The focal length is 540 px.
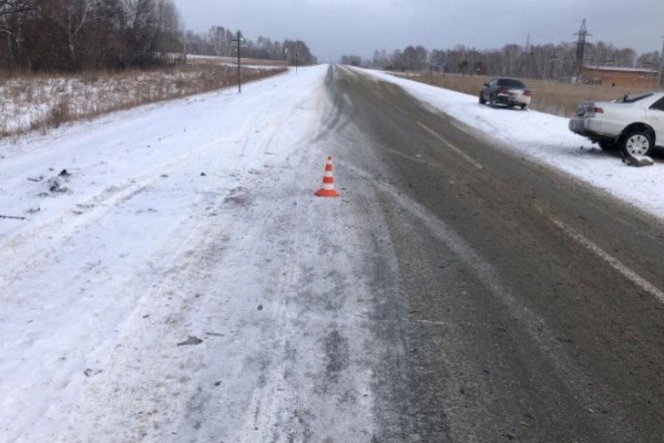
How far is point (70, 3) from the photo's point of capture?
1615 inches

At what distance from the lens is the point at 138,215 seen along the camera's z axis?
21.1 feet

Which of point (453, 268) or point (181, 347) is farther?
point (453, 268)

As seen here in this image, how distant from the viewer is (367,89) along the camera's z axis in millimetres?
35281

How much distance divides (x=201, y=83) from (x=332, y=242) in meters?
31.3

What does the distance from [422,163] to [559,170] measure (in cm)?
307

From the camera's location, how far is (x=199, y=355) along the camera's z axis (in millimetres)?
3625

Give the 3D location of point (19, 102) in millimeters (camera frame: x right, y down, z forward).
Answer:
(-11882, -4521, 20594)

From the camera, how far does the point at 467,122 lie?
20.9m

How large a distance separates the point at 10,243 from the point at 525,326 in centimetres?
482

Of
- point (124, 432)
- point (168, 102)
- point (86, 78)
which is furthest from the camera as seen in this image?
point (86, 78)

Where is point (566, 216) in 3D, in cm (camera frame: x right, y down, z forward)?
(337, -7, 776)

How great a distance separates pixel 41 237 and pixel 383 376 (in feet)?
13.0

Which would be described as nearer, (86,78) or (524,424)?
(524,424)

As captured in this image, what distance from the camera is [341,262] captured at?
5.48m

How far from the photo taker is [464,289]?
4965mm

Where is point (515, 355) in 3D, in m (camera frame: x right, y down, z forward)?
(1.30, 0.95, 3.84)

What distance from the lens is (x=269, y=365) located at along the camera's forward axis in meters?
3.54

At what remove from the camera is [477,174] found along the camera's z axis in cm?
1036

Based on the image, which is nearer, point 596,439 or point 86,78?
point 596,439

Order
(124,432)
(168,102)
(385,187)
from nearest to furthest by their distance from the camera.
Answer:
(124,432) < (385,187) < (168,102)

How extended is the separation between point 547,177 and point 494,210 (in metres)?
3.58

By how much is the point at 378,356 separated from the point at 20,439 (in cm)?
215
